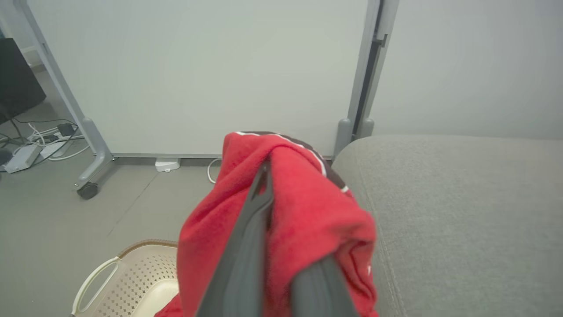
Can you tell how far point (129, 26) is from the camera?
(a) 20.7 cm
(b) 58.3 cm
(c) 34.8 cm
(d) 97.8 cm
(b)
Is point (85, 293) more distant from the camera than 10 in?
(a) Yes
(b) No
(a)
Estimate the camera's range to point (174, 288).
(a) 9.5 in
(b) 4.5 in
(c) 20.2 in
(c)
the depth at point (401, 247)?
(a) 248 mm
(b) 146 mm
(a)
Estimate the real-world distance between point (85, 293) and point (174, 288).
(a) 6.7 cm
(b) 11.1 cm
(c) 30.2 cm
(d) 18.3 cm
(d)
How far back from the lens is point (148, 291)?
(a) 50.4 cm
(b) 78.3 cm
(a)
